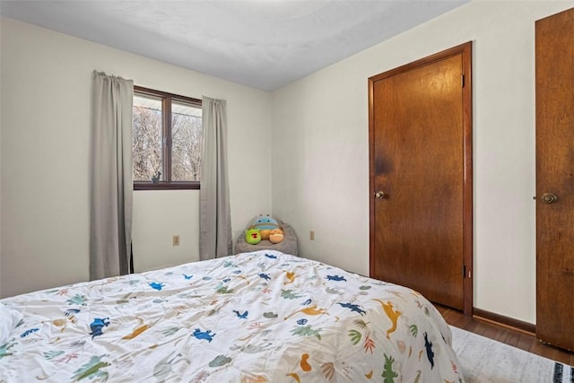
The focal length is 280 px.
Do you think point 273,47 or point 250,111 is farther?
point 250,111

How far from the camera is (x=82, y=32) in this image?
2537mm

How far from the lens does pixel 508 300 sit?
2000 mm

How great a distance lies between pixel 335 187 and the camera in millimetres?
3285

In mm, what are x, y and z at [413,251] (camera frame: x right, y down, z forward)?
(1163, 554, 2555)

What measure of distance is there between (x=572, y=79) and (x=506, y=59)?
46 centimetres

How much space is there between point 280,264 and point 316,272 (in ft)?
0.91

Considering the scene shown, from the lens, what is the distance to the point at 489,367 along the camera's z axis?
1.55 meters

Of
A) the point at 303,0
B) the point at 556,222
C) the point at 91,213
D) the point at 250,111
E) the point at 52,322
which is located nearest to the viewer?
the point at 52,322

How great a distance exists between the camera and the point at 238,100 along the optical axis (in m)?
3.78

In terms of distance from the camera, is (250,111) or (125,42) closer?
(125,42)

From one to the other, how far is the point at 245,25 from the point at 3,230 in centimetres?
269

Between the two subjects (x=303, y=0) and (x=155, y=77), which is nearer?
(x=303, y=0)

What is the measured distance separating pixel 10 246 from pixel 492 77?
13.4 feet

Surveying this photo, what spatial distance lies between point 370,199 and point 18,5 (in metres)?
3.43

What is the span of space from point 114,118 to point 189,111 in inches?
34.5

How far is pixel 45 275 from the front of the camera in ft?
8.18

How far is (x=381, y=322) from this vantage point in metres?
1.03

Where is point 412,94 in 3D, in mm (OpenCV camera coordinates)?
(1143, -885, 2529)

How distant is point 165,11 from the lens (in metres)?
2.24

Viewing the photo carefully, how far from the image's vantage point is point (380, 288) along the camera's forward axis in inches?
50.9

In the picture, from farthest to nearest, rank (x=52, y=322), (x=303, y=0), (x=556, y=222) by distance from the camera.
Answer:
(x=303, y=0) > (x=556, y=222) > (x=52, y=322)

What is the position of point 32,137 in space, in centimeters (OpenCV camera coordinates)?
(-223, -47, 243)
